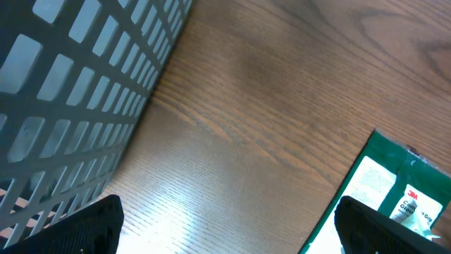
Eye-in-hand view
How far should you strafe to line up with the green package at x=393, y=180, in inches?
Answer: 9.3 in to the right, roughly.
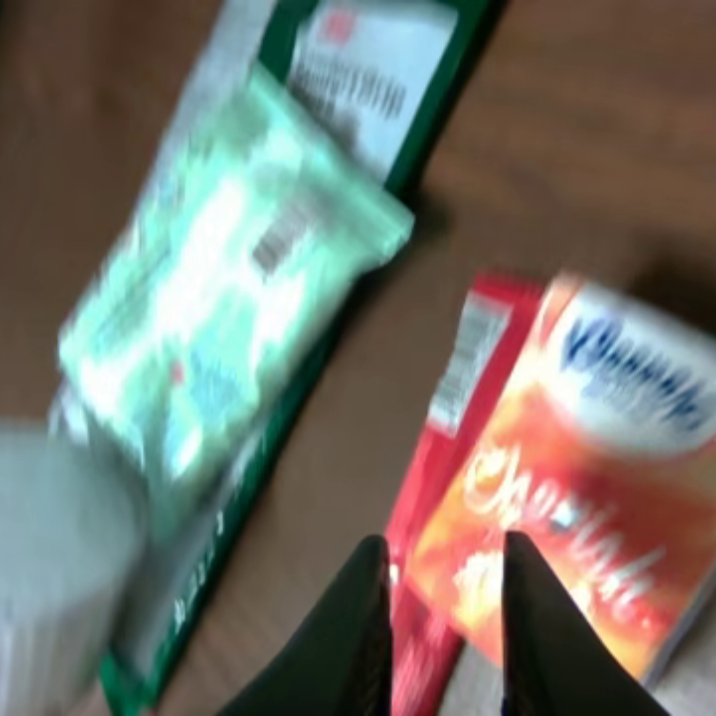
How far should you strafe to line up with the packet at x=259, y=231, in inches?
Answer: 2.1 in to the left, roughly.
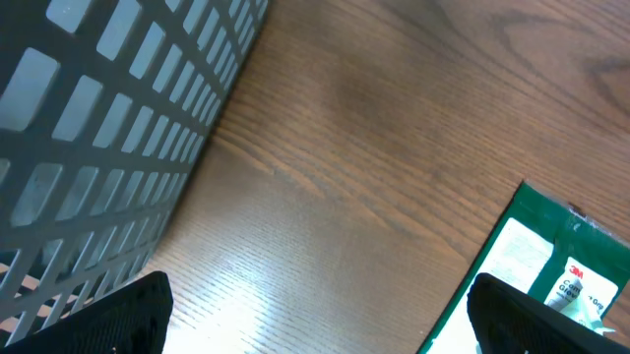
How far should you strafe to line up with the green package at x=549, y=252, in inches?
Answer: 9.4 in to the right, roughly.
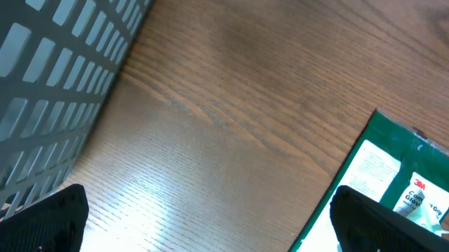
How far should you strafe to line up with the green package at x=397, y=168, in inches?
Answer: 9.3 in to the right, roughly.
